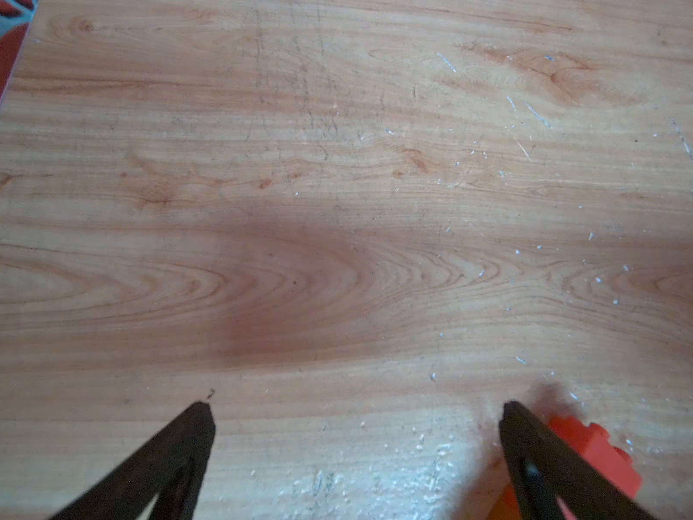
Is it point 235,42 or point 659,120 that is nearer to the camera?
point 235,42

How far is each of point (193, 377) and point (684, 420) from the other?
0.317 meters

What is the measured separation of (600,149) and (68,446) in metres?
0.412

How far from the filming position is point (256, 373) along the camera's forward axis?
0.577 ft

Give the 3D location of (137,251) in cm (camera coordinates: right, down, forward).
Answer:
(-13.1, -0.5, 18.7)

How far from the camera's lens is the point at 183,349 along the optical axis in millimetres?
176

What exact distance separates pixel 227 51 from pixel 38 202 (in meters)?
0.162

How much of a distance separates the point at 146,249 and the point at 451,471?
0.225 m

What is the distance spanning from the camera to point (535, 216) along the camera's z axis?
0.218 m

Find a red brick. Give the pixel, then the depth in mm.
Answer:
(590, 449), 152 mm

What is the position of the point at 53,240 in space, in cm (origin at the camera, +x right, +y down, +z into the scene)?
(-18.0, -1.1, 18.4)

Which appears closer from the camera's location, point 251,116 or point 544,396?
point 544,396

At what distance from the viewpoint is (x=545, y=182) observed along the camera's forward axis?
0.226 meters

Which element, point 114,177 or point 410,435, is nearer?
point 410,435

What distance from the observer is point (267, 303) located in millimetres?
186

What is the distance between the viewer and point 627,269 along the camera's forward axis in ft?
0.702

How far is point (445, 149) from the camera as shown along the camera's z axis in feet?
0.738

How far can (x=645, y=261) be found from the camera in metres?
0.217
